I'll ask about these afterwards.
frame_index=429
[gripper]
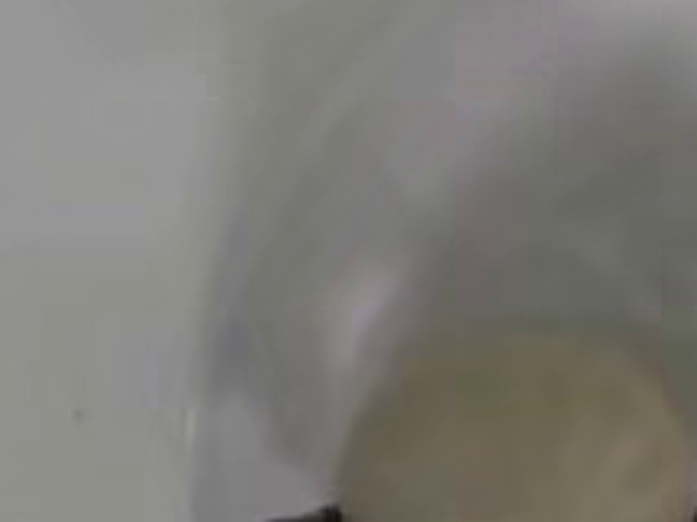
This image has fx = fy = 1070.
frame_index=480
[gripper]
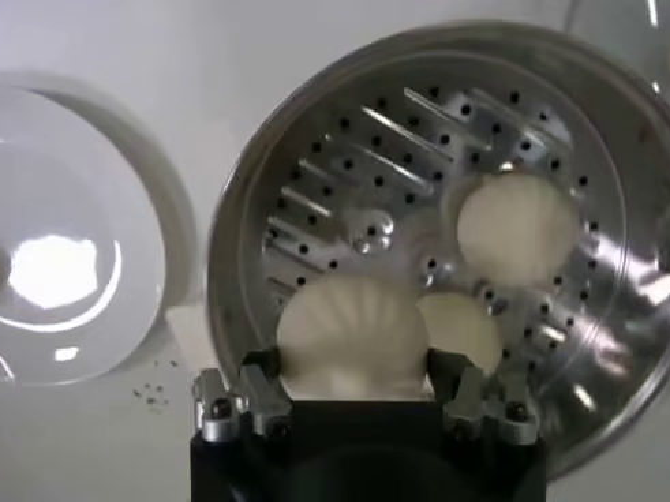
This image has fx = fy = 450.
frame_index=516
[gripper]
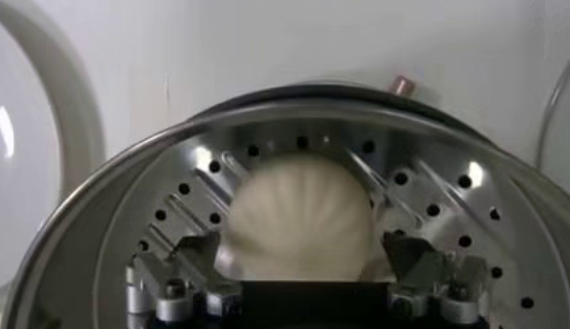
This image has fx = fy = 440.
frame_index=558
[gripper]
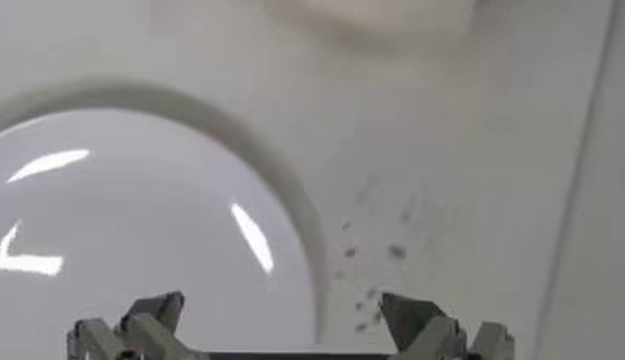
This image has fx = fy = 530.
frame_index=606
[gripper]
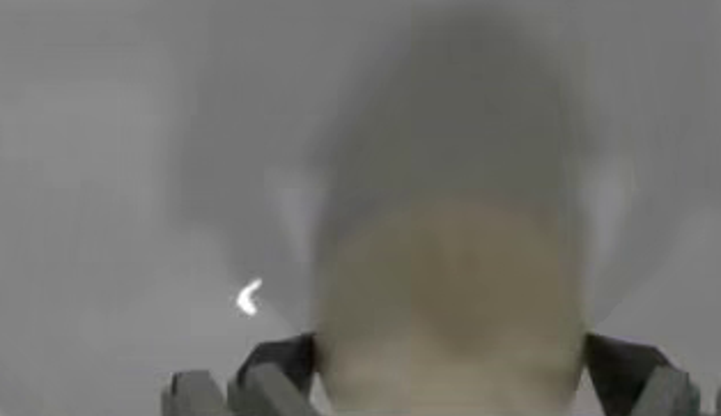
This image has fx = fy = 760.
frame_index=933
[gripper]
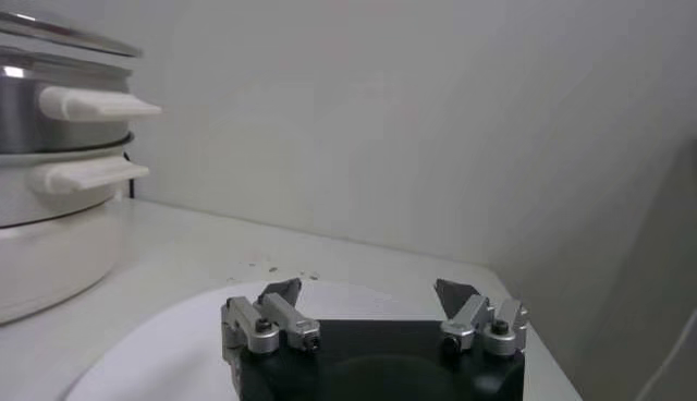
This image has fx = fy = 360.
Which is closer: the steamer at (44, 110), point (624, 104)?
It looks like the steamer at (44, 110) is nearer.
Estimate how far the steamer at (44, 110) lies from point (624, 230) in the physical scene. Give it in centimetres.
Around 74.0 cm, point to point.
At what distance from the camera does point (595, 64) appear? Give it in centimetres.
About 51.2 cm from the camera.
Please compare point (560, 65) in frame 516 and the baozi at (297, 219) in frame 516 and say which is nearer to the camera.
Going with the baozi at (297, 219) in frame 516.
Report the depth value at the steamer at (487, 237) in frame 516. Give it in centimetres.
Looks like 23.8 cm.
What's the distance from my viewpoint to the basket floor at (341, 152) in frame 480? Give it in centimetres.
Around 31.3 cm.
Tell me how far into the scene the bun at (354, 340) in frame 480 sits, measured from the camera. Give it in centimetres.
Its depth is about 22.9 cm.
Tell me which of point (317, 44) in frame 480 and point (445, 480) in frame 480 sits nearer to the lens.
Point (445, 480) in frame 480 is nearer the lens.
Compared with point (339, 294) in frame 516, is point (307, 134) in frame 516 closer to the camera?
No
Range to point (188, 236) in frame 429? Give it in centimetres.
Maybe 25.7 cm.
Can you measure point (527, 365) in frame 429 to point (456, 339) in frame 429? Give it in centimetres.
It comes to 1.7 cm.
